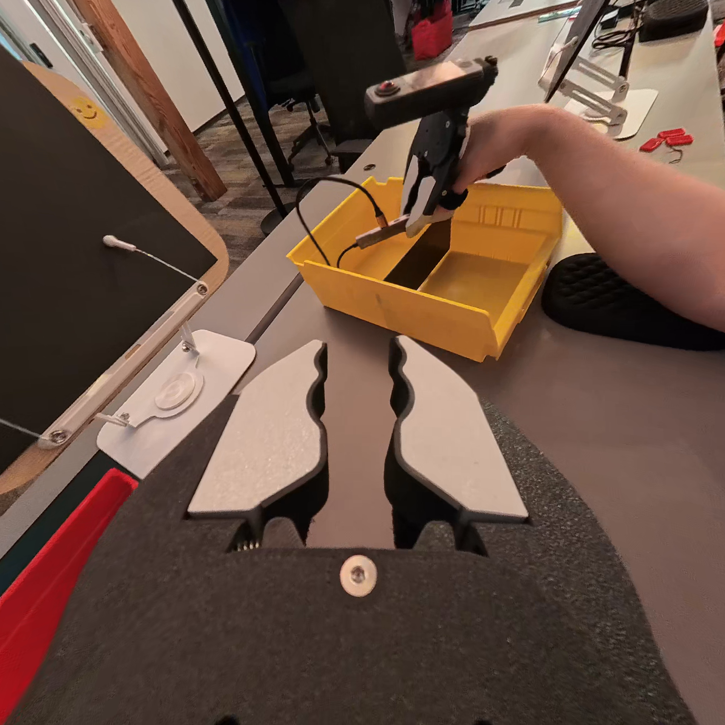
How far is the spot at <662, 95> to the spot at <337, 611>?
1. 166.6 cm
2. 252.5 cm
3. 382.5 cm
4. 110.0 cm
4
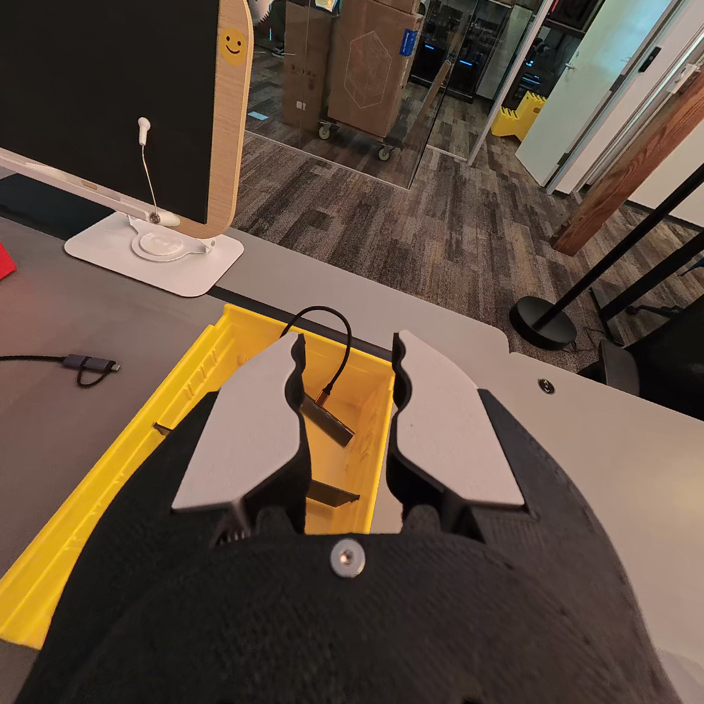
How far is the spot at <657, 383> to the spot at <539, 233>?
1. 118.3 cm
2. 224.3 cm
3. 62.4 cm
2
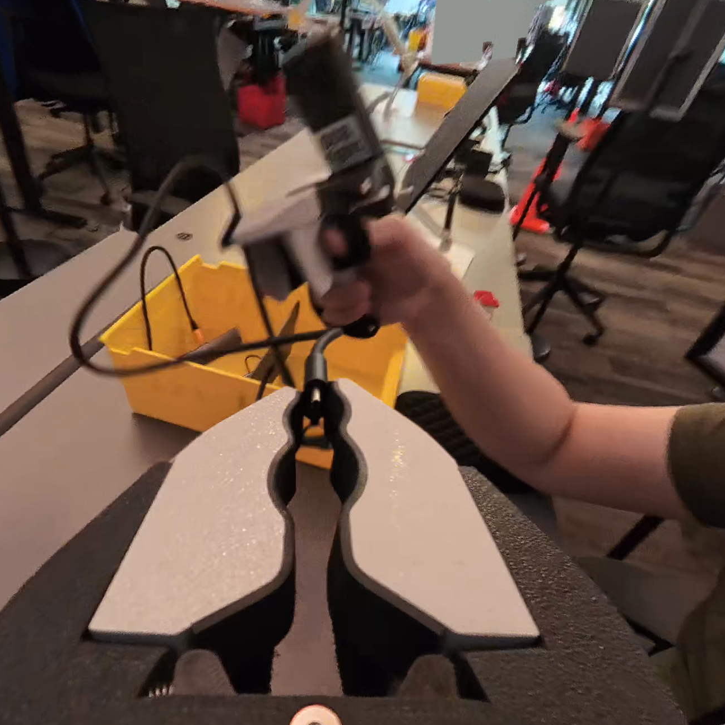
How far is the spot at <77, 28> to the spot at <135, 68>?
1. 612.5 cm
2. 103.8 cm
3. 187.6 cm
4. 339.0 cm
3
